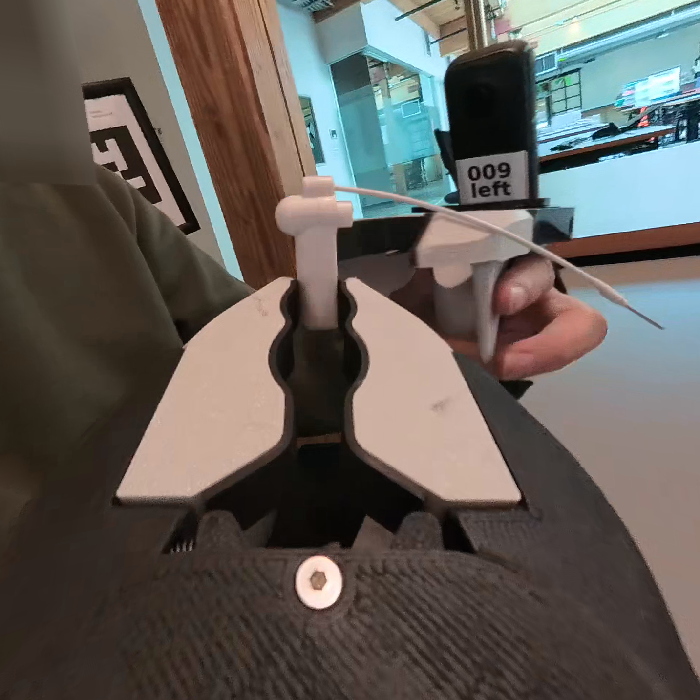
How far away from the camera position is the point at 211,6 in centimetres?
62.2

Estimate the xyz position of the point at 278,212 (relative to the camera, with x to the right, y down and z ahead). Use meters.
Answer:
(-0.022, -0.042, 0.114)

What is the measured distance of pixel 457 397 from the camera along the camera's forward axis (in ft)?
0.282

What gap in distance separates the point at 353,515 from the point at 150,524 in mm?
262

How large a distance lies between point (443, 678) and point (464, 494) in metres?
0.026

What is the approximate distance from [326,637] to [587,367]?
42.3cm

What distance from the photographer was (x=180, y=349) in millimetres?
344

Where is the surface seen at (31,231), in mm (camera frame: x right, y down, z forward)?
(-248, -93, 277)

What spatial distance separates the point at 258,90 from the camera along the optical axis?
67.9 centimetres

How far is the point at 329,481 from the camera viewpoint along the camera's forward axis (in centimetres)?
34.4

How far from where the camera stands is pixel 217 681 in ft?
0.149

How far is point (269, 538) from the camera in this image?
0.304 meters

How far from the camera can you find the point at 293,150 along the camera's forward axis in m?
0.783

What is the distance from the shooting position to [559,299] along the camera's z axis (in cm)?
20.3

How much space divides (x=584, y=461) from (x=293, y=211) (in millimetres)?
286

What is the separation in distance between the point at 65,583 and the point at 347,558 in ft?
0.125

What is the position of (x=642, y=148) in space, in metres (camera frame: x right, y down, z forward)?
(1.756, -1.241, 2.413)
